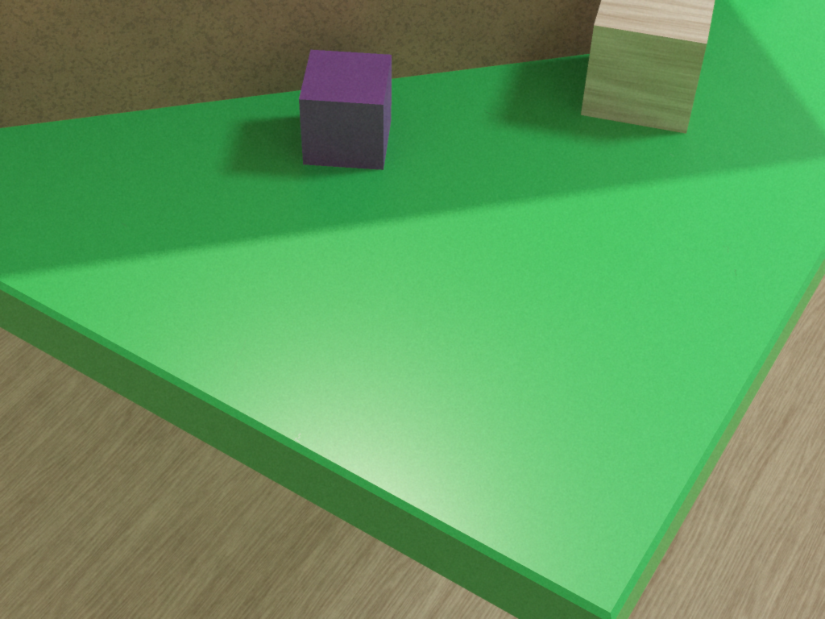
Question: How far does the camera sit from the block near (346, 109)? Use millimetres. Just the number.
Answer: 477

Question: Estimate the distance between the camera and the surface at (359, 3). Use millimetres. Just the number.
Answer: 509

Question: please estimate depth for the surface at (76, 481)
Use millimetres. Just the number.
Answer: 1206

Question: Compared with the surface at (53, 529), is the surface at (730, 7) farther from the camera? (Y/N)
Answer: N

